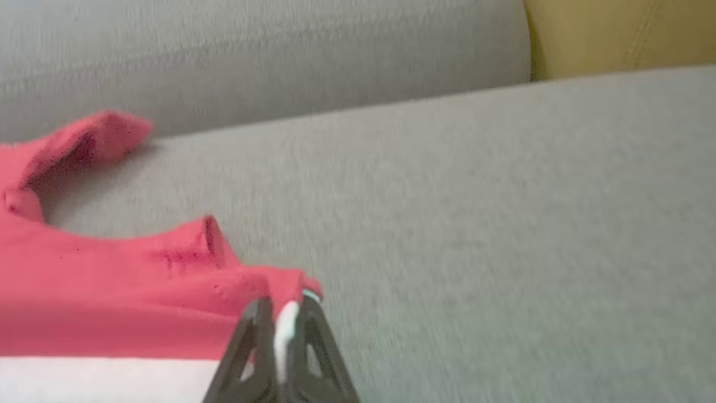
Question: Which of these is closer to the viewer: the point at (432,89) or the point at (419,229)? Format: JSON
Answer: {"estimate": "point at (419,229)"}

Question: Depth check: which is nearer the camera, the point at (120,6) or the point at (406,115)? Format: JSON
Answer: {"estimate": "point at (406,115)"}

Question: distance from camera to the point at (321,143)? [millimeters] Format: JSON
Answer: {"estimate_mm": 264}

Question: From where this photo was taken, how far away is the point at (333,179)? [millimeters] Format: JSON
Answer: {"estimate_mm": 239}

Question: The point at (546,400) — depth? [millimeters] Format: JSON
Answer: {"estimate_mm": 158}

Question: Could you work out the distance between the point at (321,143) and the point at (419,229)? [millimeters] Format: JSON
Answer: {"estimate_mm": 79}

